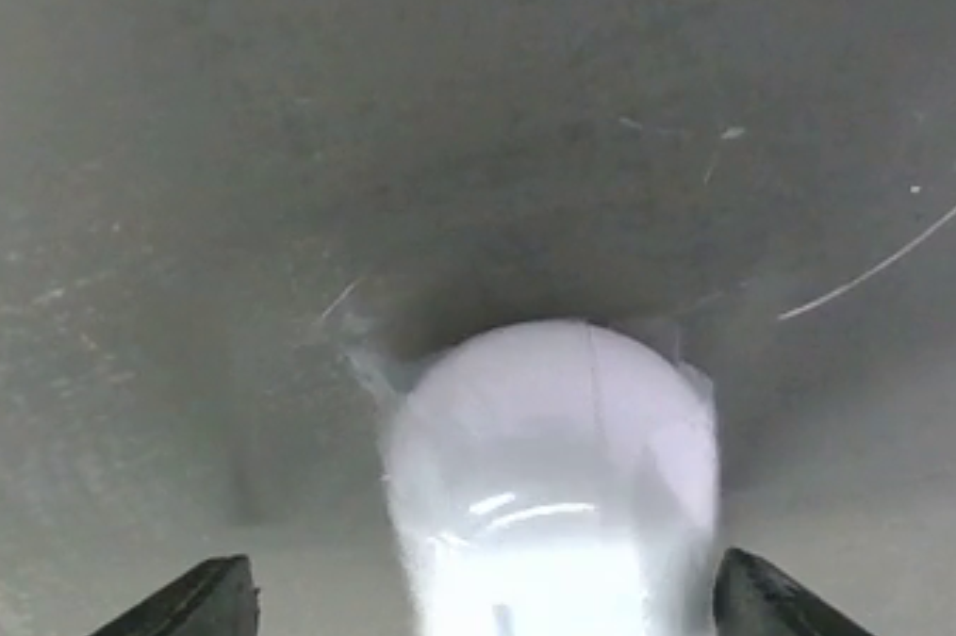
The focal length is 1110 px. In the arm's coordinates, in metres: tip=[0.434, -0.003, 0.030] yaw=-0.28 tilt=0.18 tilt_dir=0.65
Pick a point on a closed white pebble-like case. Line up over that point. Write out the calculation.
Closed white pebble-like case: at (550, 521)
Spot straight below the gripper: (479, 579)
Offset right in the picture ≈ 0.006 m
Offset up in the picture ≈ 0.026 m
Picture right, in the arm's axes = (cos(yaw), sin(yaw)) = (cos(-0.28), sin(-0.28)) = (0.961, -0.276)
Picture up, in the arm's axes = (-sin(yaw), cos(yaw)) = (0.276, 0.961)
Move = offset right × picture right + offset up × picture up = 0.006 × (0.961, -0.276) + 0.026 × (0.276, 0.961) = (0.013, 0.023) m
Goal = tip + move = (0.434, -0.003) + (0.013, 0.023) = (0.447, 0.020) m
Distance to move = √(0.013² + 0.023²) = 0.026 m
Lined up before the move (within 0.02 m)? 0.026 ≥ 0.02, so no
